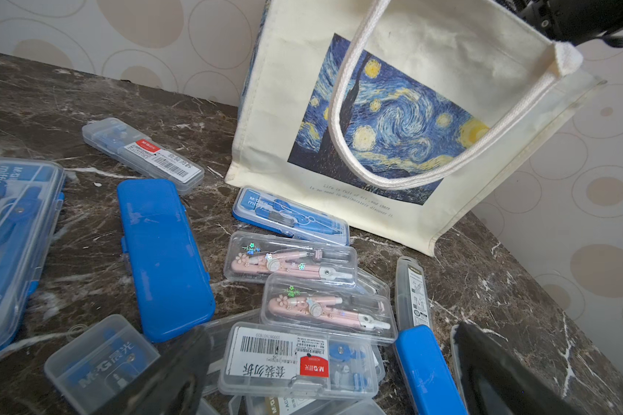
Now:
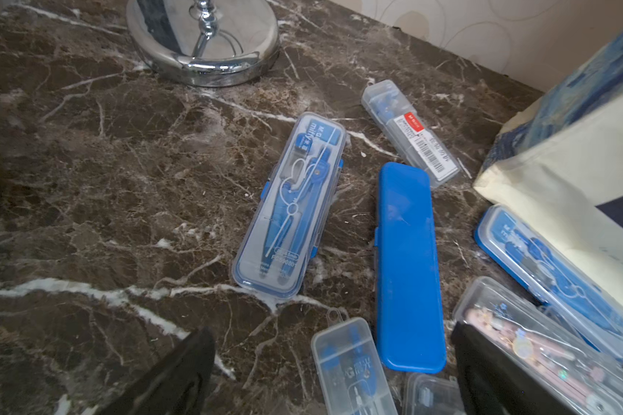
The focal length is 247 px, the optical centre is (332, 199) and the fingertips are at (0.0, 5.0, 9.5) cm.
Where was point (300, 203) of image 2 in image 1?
out of view
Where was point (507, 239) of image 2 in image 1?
[255, 206]
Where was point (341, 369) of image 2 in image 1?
[92, 368]
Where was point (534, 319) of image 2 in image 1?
[278, 243]
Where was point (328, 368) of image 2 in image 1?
[74, 379]
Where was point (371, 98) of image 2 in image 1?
[92, 135]
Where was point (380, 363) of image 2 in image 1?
[145, 341]
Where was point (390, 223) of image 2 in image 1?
[135, 226]
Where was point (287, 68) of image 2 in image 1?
out of view
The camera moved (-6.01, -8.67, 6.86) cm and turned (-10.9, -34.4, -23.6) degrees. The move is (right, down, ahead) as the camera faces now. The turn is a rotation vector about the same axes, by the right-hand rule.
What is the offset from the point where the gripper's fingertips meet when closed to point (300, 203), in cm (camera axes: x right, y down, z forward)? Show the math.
Match in image 1: out of view, so can't triangulate
Depth ≈ 20.2 cm
Right of the camera = (x − centre x) × depth / focal length = (300 − 332) × 20.2 / 247 = -2.6 cm
Down from the camera = (y − centre y) × depth / focal length = (203 − 199) × 20.2 / 247 = 0.3 cm
From the fingertips = (right, down, depth) − fingertips = (-2.6, 0.3, 20.2) − (0.0, 5.0, 9.5) = (-2.6, -4.7, 10.7) cm
Would closing now pinch that exact spot? no
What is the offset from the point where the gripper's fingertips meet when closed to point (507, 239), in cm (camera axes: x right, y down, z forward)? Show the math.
Match in image 1: (255, 206)
Lens distortion: small
With the camera's turn undone = (255, 206) rotated by (10.9, 34.4, 23.6) degrees = (418, 158)
Parallax in x = 418 − 507 = -89 px
Pixels from centre = 418 − 332 = 86 px
Depth = (focal length × move right − pixels from centre × move ahead) / parallax = (247 × (-6.01) − 86 × 6.86) / (-89) = (-1484.47 − 589.96) / (-89) = -2074.43 / (-89) = 23.3 cm
Right of the camera ≈ 16.6 cm
Down from the camera ≈ 3.5 cm
From the fingertips = (right, down, depth) − fingertips = (16.6, 3.5, 23.3) − (0.0, 5.0, 9.5) = (16.6, -1.5, 13.8) cm
Would closing now pinch that exact spot? no
